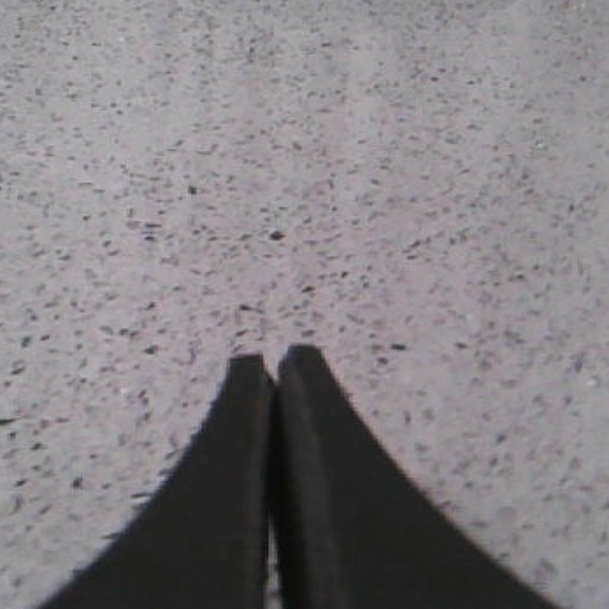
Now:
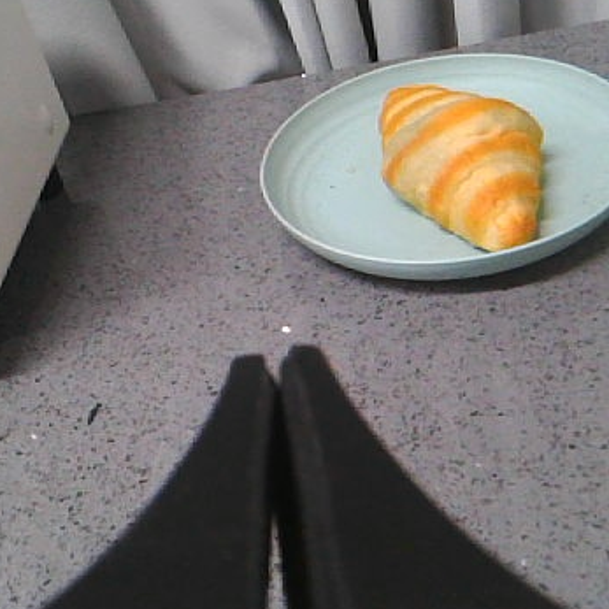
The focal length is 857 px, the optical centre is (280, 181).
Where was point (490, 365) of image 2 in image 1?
[353, 12]
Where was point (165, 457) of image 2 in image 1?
out of view
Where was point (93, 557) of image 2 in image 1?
out of view
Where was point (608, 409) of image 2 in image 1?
[481, 56]
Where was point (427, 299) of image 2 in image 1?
out of view
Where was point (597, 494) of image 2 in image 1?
[456, 115]
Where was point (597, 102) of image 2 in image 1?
out of view
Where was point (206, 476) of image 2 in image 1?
on the gripper
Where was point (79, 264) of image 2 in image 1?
out of view
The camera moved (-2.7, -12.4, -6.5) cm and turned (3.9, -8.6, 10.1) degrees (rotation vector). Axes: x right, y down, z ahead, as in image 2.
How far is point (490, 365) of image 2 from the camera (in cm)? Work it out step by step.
Same point in image 1: (353, 12)
Lens distortion: small
Corrected for the turn = (353, 12) rotated by (-3.9, 8.6, -10.1) degrees = (457, 47)
Shift in y = 47 - 365 = -318 px
Pixels from centre = 47 - 181 = -134 px
Depth = (focal length * move down - pixels from centre * move ahead) / shift = (857 * (-12.4) - (-134) * (-6.5)) / (-318) = (-10626.8 - 871) / (-318) = -11497.8 / (-318) = 36.2 cm
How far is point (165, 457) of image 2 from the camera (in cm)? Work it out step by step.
Same point in image 1: out of view, so can't triangulate
Estimated depth: about 35.8 cm
